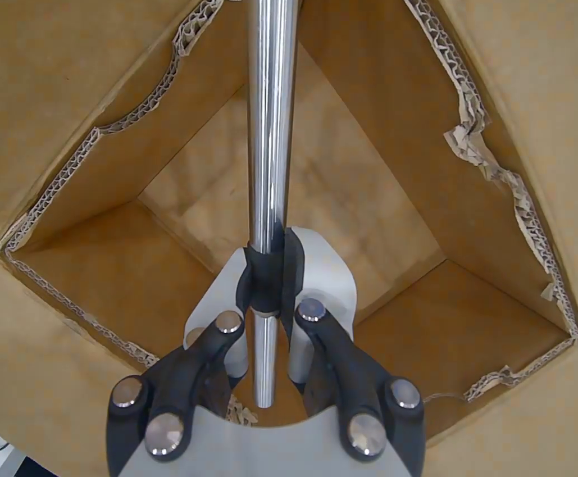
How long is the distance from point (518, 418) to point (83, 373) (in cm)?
31.2

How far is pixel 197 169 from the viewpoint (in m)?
0.267

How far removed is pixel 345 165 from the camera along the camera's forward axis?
28.0cm

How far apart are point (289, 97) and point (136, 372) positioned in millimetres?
170

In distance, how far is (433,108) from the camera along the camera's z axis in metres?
0.159

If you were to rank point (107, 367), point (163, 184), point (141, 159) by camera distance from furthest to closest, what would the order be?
1. point (163, 184)
2. point (141, 159)
3. point (107, 367)

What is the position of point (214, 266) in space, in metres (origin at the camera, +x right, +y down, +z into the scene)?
(-0.085, 0.033, 0.306)

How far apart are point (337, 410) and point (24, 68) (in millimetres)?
190

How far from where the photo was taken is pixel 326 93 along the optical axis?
0.254 m

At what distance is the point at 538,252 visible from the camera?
0.161 metres

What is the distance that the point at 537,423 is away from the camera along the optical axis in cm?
21.2

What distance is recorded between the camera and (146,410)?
0.066m

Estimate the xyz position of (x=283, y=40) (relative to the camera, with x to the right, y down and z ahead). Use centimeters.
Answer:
(-0.2, -6.0, 7.9)

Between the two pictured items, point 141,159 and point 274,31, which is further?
point 141,159

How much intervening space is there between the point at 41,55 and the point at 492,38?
21.0 centimetres

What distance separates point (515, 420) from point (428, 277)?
15.4cm

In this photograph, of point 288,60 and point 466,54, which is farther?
point 466,54

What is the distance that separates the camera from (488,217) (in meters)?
0.193

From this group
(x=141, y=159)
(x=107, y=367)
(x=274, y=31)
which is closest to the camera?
(x=274, y=31)

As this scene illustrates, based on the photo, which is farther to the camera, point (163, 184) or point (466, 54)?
point (163, 184)

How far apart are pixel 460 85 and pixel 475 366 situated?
216 millimetres

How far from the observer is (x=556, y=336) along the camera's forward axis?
7.81 inches

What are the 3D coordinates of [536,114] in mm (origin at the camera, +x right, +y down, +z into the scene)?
(122, -61, 128)
